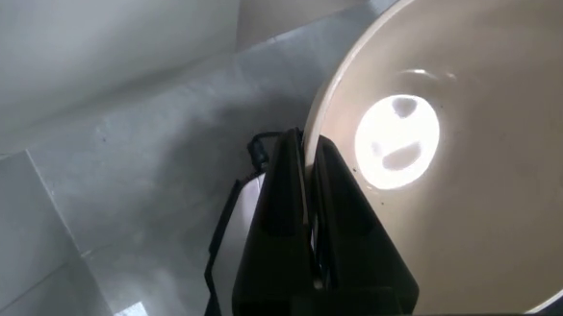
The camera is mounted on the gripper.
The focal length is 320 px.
Operator: In this picture, how far from the camera is pixel (x=152, y=92)?
Robot: roughly 21.8 inches
Operator: Give the depth of pixel (x=206, y=39) relative to the camera.
Robot: roughly 16.0 inches
Operator: What is the distance between the camera and pixel (x=226, y=278)?
Robot: roughly 18.6 inches
Operator: Please report the distance between the lens and pixel (x=164, y=224).
Robot: roughly 26.3 inches
Operator: Where along the depth axis is pixel (x=194, y=126), counting from the camera?
Robot: roughly 26.0 inches
Operator: Pixel (x=206, y=39) from pixel (x=53, y=99), distance?
Robot: roughly 7.7 inches
Operator: How far would I have to move to get from pixel (x=164, y=224) to pixel (x=152, y=92) in a straight line?
Robot: roughly 11.1 inches
